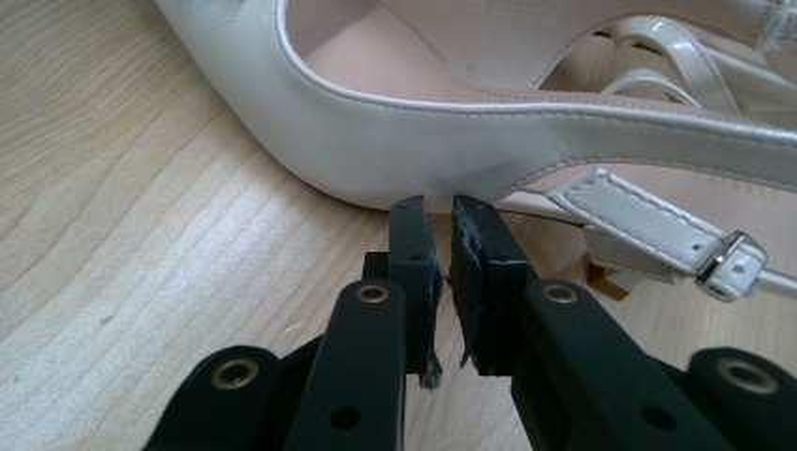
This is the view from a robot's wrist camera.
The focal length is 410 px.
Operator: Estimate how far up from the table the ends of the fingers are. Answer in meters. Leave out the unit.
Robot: 0.024
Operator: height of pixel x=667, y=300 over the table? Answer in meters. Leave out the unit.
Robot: 0.000
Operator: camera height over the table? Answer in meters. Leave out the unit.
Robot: 0.120
